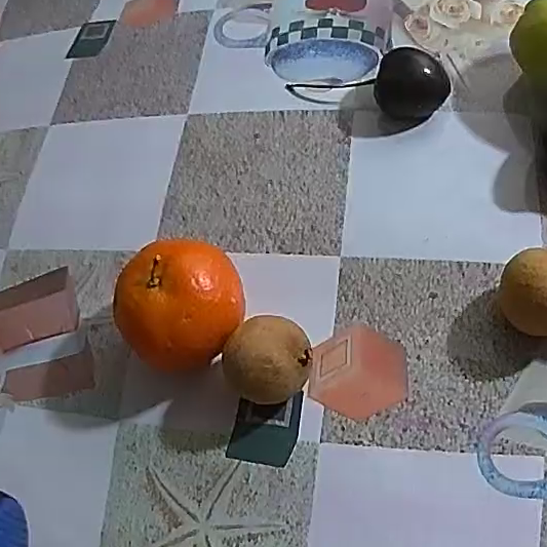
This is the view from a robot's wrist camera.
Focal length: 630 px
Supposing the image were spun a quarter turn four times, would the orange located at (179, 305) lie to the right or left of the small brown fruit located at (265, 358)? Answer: left
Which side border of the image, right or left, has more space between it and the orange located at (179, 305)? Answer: right
